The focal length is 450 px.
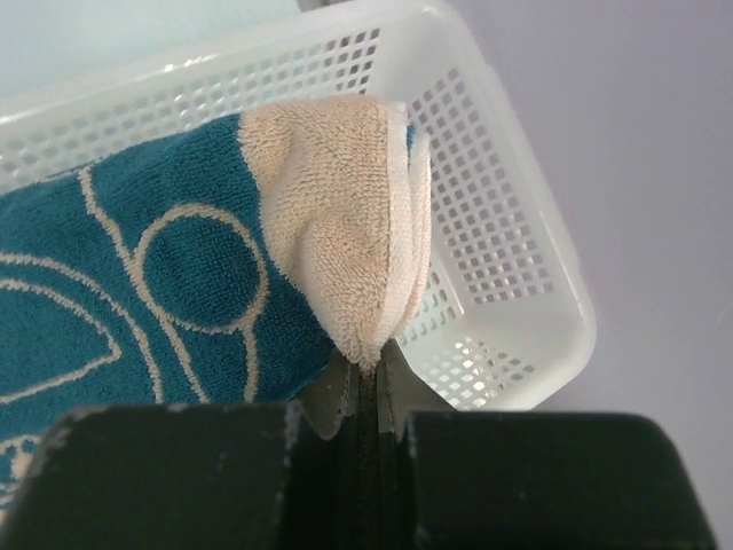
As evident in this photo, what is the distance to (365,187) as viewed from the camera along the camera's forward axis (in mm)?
128

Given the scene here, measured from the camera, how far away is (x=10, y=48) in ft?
1.044

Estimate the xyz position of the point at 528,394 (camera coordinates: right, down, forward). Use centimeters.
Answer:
(9.6, 9.1, 27.5)

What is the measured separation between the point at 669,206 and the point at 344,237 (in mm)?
204

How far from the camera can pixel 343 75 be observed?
0.310 m

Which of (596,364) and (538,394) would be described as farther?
(596,364)

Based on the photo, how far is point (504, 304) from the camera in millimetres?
329

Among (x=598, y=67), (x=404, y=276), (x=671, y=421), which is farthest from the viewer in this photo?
(x=671, y=421)

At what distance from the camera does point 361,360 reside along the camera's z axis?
0.115m

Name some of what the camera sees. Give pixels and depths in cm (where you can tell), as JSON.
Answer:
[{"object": "basket", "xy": [504, 252], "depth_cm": 31.7}, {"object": "teal towel", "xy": [138, 264]}]

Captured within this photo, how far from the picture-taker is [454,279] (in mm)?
356

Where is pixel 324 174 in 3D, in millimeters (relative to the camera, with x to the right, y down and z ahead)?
(-16, -24, 134)

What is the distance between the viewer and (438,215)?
356 mm

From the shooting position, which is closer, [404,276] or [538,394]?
[404,276]

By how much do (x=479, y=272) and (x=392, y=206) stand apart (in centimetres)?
23.0

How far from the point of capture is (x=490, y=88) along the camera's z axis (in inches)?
10.95

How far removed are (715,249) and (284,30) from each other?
0.267 m

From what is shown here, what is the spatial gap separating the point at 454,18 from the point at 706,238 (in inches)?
7.61
